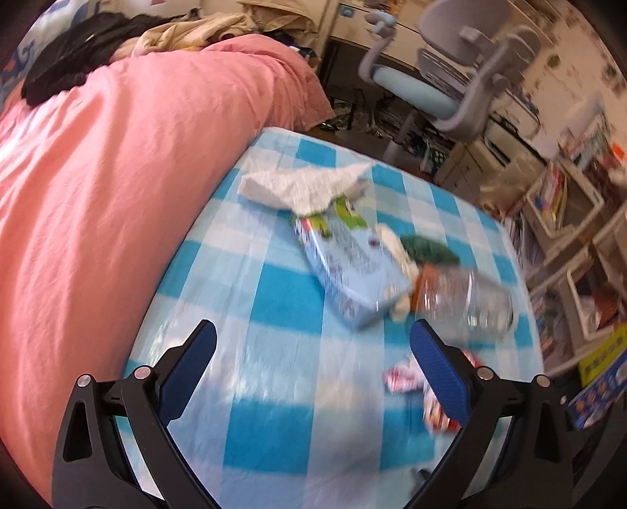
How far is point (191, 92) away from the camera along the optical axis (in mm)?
252

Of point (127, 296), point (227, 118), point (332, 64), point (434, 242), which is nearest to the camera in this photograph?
point (127, 296)

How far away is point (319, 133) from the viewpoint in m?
1.238

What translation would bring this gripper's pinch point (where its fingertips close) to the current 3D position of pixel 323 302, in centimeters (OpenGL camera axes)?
(1.0, -0.4, -6.7)

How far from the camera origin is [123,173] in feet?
0.506

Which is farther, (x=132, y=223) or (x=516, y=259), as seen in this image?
(x=516, y=259)

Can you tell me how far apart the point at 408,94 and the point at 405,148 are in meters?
0.955

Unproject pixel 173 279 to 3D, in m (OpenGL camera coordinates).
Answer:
(-0.109, -0.019, -0.167)

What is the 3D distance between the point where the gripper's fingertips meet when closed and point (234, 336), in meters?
0.067

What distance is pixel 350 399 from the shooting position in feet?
0.508

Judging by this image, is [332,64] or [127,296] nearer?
[127,296]

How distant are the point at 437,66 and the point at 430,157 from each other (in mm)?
921

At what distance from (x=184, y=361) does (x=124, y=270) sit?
4.12 inches

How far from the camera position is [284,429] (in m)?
0.131

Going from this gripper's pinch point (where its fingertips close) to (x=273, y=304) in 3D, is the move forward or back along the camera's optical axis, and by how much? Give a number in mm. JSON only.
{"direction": "forward", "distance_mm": 53}

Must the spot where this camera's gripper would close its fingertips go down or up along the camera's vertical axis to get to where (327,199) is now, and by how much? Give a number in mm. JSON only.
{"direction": "up", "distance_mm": 84}

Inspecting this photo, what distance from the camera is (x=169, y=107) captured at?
0.221m

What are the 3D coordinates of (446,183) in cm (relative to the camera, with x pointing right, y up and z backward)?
(76.3, 40.9, -117.4)

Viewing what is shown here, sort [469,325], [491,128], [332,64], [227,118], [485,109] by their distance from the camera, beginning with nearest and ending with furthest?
[469,325], [227,118], [485,109], [491,128], [332,64]

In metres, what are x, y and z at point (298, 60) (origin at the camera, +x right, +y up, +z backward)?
(-0.037, 0.521, -0.490)

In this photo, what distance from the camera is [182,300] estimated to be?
160mm

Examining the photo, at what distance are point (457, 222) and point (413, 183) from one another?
0.316 feet

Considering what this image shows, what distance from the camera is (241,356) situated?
153mm

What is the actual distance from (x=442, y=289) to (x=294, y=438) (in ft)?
0.519

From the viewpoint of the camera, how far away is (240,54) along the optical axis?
385 millimetres

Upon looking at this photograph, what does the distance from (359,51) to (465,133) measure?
1.121m

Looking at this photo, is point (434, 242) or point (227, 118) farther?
point (227, 118)
